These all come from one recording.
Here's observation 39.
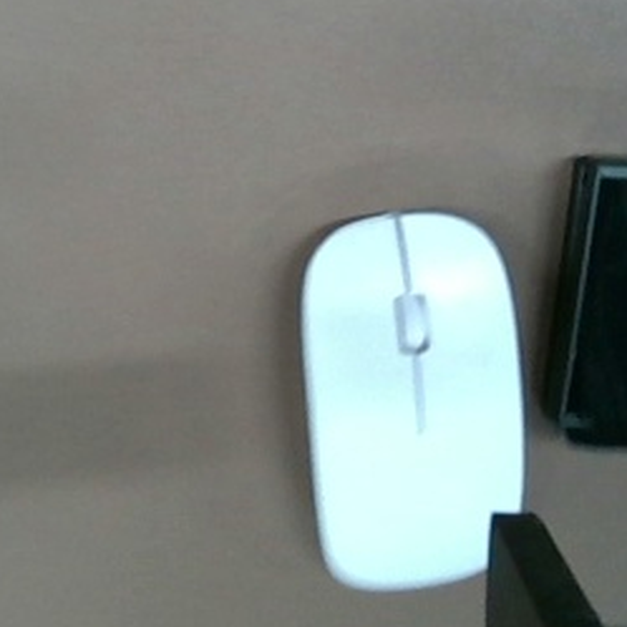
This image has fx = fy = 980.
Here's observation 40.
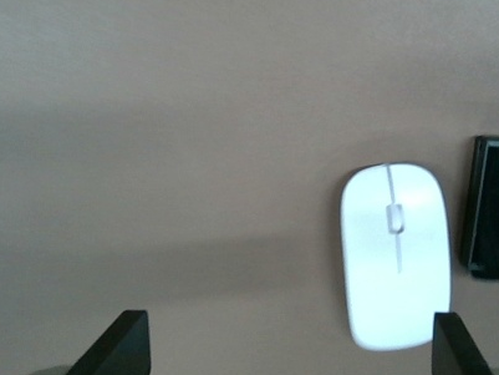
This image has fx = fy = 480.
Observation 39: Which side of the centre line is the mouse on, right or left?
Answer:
right
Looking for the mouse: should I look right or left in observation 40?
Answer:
right
